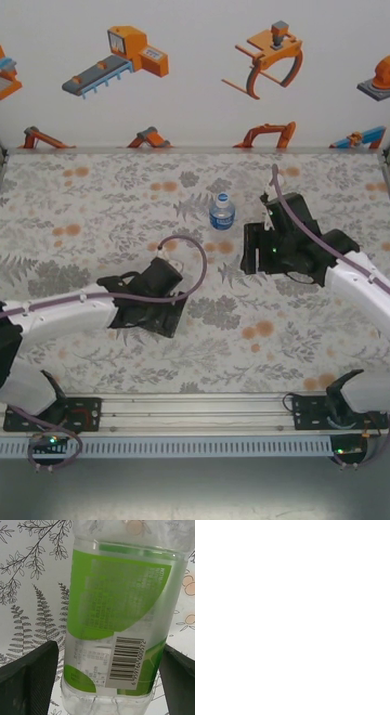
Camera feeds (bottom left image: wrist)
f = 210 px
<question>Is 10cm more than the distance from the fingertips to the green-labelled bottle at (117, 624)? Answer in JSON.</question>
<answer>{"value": true}</answer>
